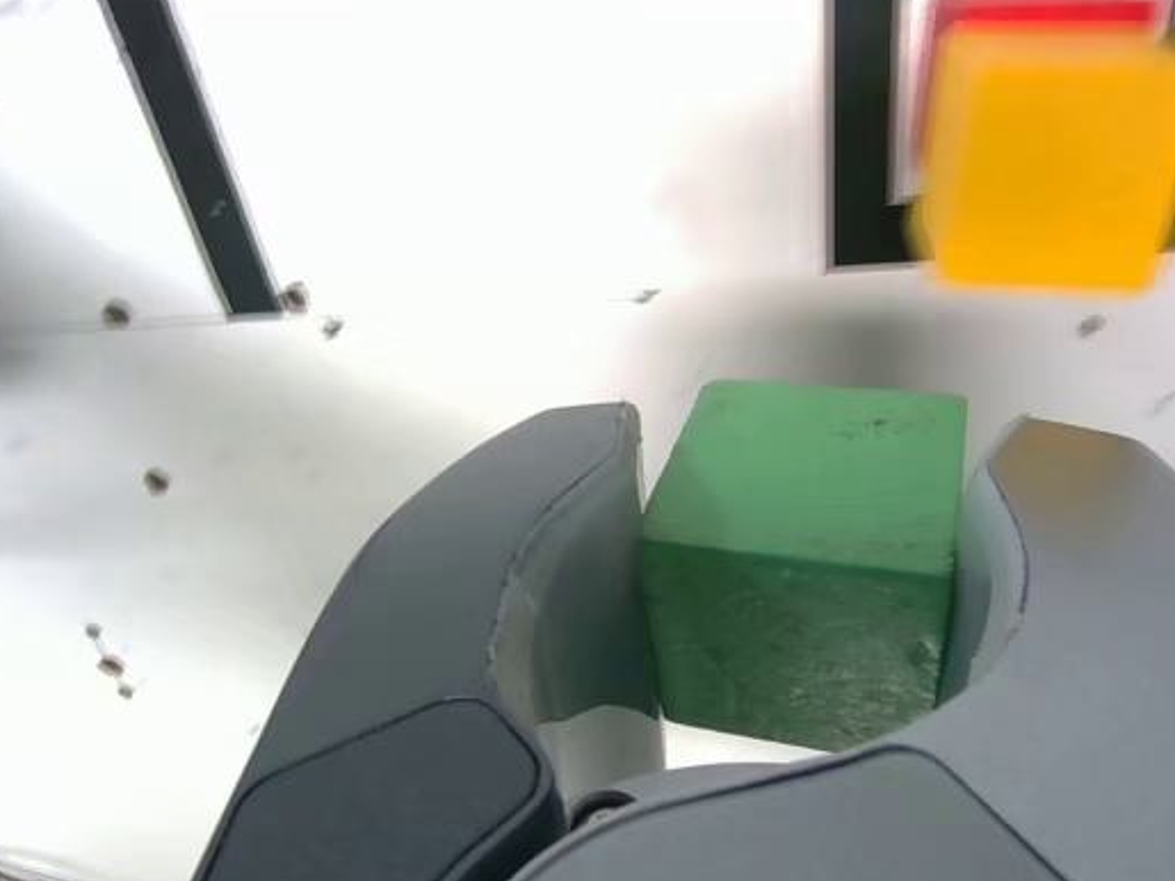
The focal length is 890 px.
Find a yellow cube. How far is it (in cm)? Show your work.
Location: (1066, 135)
Opposite edges: (1064, 285), (1075, 32)
Apparent size = √((1075 - 1064)² + (285 - 32)²) = 253 px
Physical size ≈ 4.4 cm
Distance from the camera = focal length · physical size / apparent size = 890 · 4.4 / 253 = 15.5 cm
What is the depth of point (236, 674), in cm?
38.6
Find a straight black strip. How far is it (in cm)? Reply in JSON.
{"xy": [229, 254], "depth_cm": 27.4}
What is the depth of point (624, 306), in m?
0.266
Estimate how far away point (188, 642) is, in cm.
37.9
